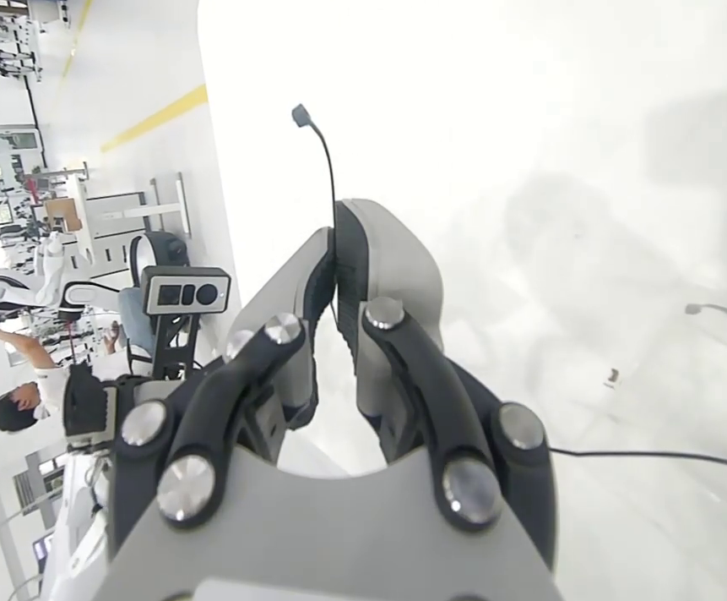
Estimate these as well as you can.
### How far is pixel (157, 260) from where the picture was taken? (in meters) No need to be exact. Reply in plain English.
The camera is separated from pixel (157, 260) by 2.7 m.

### Guess how far the white table at (523, 15) is from the lens. (in meters) No need to be exact. Reply in plain English. Write 'not visible' for anything that's not in the picture.
From where the picture was taken, the white table at (523, 15) is about 0.2 m away.

### Is pixel (13, 312) at a shallower depth than pixel (18, 68)? True or false?
True

